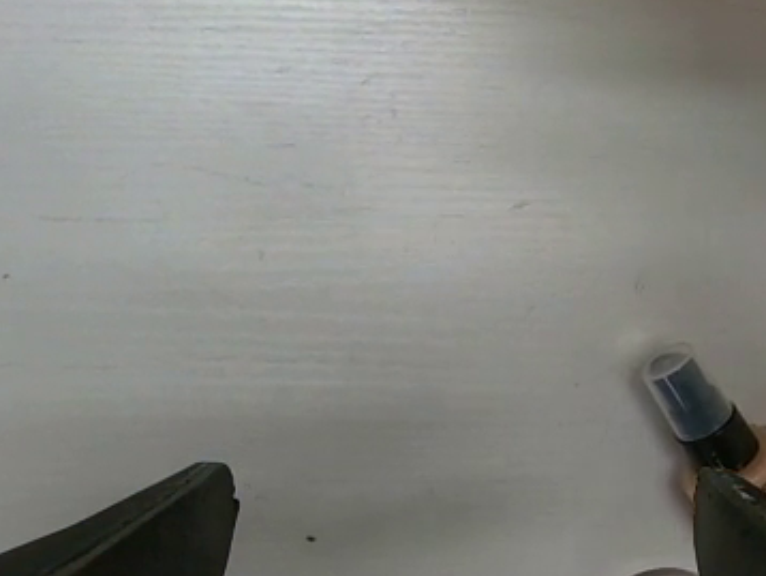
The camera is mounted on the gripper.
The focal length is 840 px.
Advance the TCP 170 millimetres along its approach direction: would it remain short of the foundation bottle at x=715, y=437? (yes/no) Answer: no
The gripper needs to line up with the foundation bottle at x=715, y=437; what side-to-side move does that take in millimeters? Answer: From here, 78 millimetres to the right.
